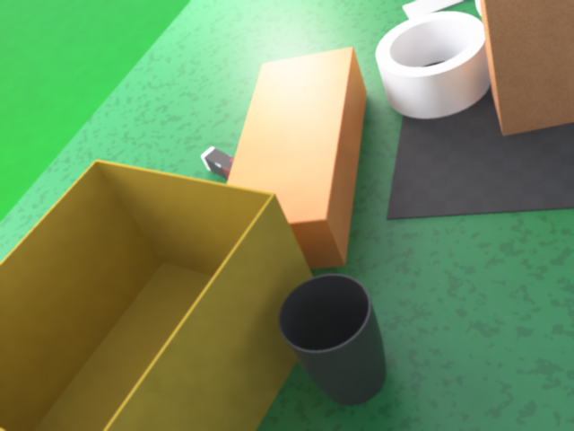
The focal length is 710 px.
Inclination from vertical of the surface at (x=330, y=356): 1 degree
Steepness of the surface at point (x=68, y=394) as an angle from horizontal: 1 degree
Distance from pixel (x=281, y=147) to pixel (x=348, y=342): 230 mm
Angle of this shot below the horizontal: 42 degrees
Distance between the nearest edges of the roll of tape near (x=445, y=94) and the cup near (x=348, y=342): 242 mm
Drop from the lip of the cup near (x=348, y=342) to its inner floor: 72 mm
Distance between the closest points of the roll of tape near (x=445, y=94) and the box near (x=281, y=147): 21 mm
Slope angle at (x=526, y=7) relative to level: 90 degrees
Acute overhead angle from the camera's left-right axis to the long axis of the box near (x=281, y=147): 81 degrees
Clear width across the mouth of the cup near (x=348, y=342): 57 mm
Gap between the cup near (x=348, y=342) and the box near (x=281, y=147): 70 mm
